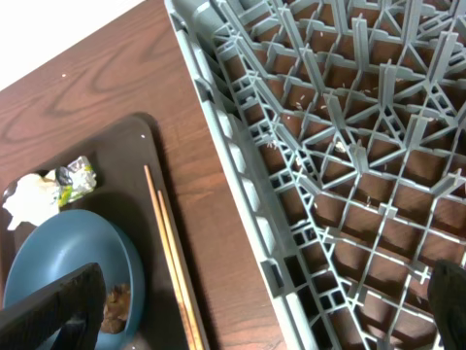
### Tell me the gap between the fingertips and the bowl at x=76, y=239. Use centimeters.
42.5 cm.

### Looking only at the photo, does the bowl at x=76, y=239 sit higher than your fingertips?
Yes.

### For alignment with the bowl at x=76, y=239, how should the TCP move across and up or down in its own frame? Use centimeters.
Left by 26.4 cm; down by 18.7 cm.

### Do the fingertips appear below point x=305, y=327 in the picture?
No.

